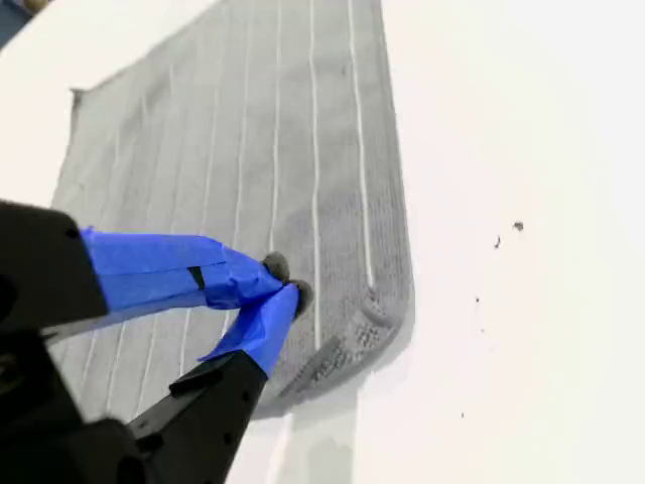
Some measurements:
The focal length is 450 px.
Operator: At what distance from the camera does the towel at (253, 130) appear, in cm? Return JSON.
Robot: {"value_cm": 25}
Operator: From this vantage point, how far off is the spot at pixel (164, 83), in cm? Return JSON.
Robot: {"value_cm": 33}
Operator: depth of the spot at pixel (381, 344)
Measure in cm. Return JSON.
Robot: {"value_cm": 16}
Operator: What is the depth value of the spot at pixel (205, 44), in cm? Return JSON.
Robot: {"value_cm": 32}
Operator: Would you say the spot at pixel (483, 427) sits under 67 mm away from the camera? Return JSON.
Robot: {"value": false}
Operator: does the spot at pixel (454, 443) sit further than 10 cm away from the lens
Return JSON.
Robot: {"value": true}
